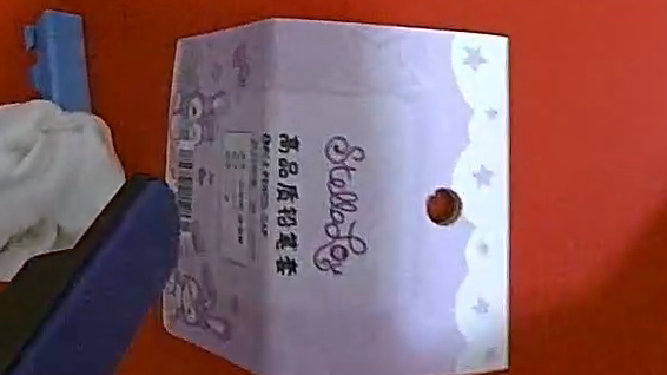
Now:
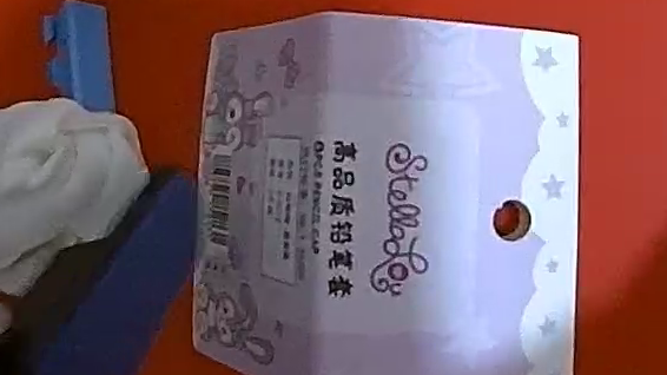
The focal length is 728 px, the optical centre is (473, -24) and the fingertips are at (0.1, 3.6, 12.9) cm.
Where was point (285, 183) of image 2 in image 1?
[239, 173]
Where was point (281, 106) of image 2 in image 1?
[235, 104]
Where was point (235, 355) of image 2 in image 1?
[199, 333]
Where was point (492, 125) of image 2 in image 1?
[424, 120]
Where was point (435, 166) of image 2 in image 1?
[372, 157]
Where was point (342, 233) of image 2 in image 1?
[288, 218]
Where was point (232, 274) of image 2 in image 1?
[195, 257]
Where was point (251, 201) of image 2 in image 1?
[210, 190]
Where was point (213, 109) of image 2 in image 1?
[178, 108]
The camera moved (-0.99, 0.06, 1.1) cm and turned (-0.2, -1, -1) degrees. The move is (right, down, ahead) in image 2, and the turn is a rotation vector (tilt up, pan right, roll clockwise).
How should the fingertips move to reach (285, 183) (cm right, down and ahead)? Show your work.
In image 1: (239, 173)
Lens distortion: too large to triangulate
Estimated depth ≈ 11.3 cm
Right of the camera ≈ -3.1 cm
Down from the camera ≈ 3.4 cm
From the fingertips = (right, down, depth) - fingertips = (-3.1, 3.4, 11.3) - (0.1, 3.6, 12.9) = (-3.2, -0.2, -1.6) cm
Is that point where the fingertips would close? maybe
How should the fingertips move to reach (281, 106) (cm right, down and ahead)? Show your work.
In image 1: (235, 104)
Lens distortion: too large to triangulate
Estimated depth ≈ 11.9 cm
Right of the camera ≈ -3.3 cm
Down from the camera ≈ 2.2 cm
From the fingertips = (right, down, depth) - fingertips = (-3.3, 2.2, 11.9) - (0.1, 3.6, 12.9) = (-3.4, -1.4, -1.0) cm
Is that point where the fingertips would close? maybe
